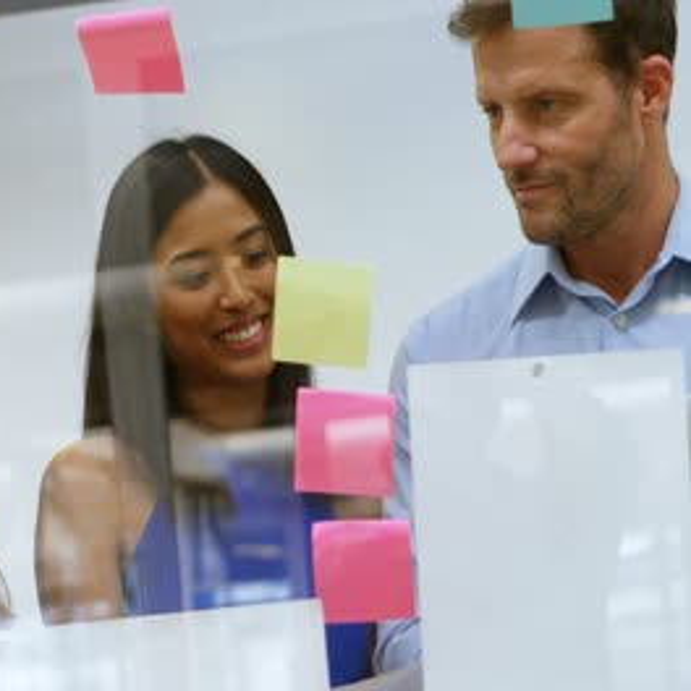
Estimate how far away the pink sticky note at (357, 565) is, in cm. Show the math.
Edges: (313, 572), (415, 573)
True size: about 7.8 cm
Size in pixels = sqrt((415 - 313)^2 + (573 - 572)^2) = 102 px
Focal length: about 3170 px
Distance = focal length * true size / size in pixels = 3170 * 7.8 / 102 = 242.4 cm
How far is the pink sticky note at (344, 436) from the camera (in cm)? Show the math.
Edges: (344, 389), (344, 495)
True size: about 8.1 cm
Size in pixels = 495 - 389 = 106 px
Distance = focal length * true size / size in pixels = 3170 * 8.1 / 106 = 242.2 cm
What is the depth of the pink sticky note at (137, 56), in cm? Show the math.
Edges: (81, 51), (179, 51)
True size: about 7.7 cm
Size in pixels = 179 - 81 = 98 px
Distance = focal length * true size / size in pixels = 3170 * 7.7 / 98 = 249.1 cm
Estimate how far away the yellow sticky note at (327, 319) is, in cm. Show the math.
Edges: (321, 260), (321, 366)
True size: about 8.2 cm
Size in pixels = 366 - 260 = 106 px
Distance = focal length * true size / size in pixels = 3170 * 8.2 / 106 = 245.2 cm
